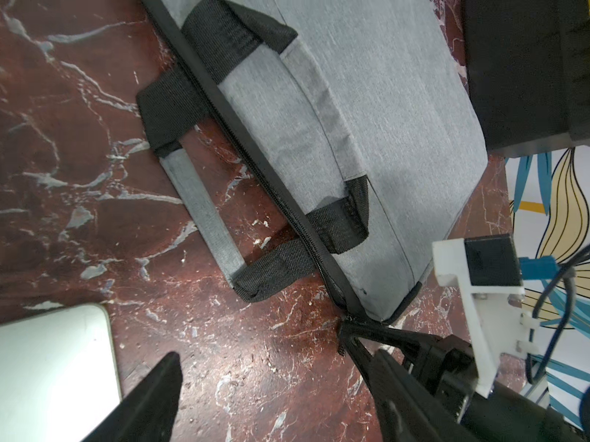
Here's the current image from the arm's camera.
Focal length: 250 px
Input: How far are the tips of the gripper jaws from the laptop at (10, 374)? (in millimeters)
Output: 139 millimetres.
